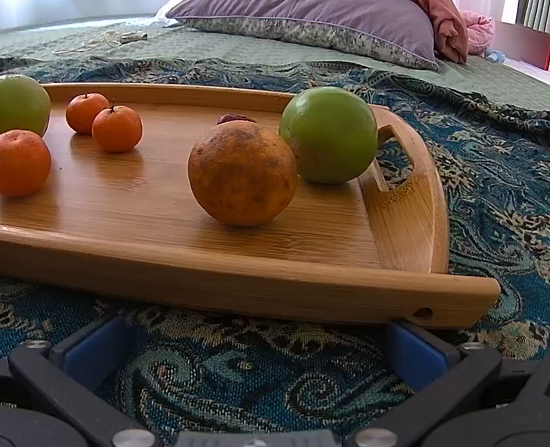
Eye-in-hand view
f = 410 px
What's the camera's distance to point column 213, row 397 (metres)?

It's roughly 0.125 metres from the lens.

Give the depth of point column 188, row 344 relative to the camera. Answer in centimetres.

It's 14.3 centimetres away.

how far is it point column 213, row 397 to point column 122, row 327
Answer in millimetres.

It comes to 39 millimetres.

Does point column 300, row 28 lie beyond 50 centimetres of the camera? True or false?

True.

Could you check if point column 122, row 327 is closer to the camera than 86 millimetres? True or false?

False.

